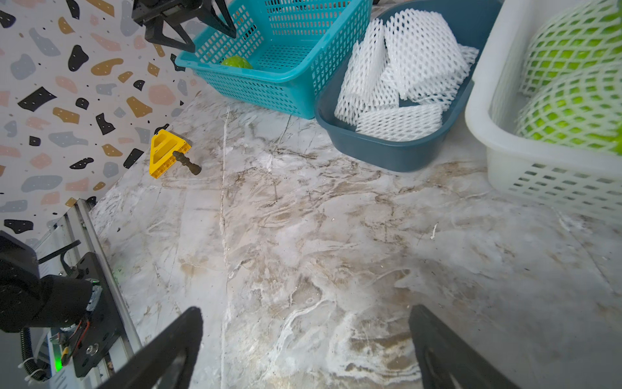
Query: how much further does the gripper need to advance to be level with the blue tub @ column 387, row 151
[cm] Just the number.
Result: 16.4
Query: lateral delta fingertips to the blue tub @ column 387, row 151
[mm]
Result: 84 to the right
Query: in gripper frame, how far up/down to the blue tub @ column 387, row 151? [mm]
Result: 21 up
